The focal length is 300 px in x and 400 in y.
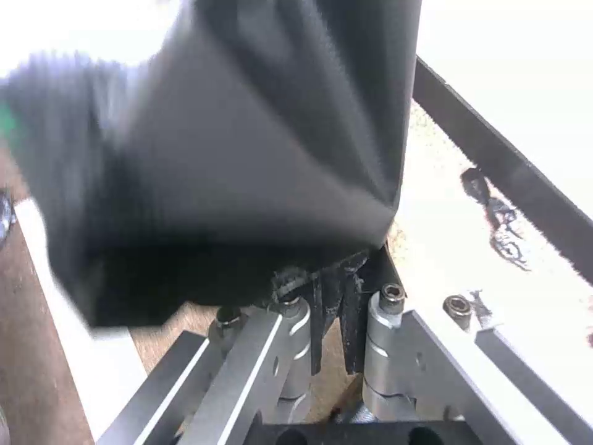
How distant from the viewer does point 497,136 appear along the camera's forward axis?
47.4 centimetres

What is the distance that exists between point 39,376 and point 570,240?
673 millimetres

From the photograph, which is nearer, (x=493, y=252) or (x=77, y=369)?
(x=77, y=369)

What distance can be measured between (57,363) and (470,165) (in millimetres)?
597

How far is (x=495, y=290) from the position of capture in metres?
0.402

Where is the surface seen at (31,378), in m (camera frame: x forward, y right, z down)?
(0.273, -0.246, 0.108)

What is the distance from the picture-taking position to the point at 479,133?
49.3cm

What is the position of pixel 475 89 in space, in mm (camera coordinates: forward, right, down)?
(483, 293, -165)

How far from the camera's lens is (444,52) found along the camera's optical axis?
502 mm

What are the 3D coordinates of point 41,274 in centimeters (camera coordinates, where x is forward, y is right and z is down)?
(31.3, -27.1, 4.0)

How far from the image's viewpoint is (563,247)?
44.7 centimetres

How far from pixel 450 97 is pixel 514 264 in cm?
23.0

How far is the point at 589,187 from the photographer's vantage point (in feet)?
1.353

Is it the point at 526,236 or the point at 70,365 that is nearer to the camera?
the point at 70,365

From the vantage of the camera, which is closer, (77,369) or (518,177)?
(77,369)

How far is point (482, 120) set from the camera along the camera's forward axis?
1.597 ft

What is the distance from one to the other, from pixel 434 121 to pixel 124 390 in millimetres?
555

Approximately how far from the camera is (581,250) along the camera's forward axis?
432 mm

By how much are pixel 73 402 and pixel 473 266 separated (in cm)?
48.1

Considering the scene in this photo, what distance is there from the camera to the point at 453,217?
0.447 metres

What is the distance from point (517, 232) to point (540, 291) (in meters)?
0.073
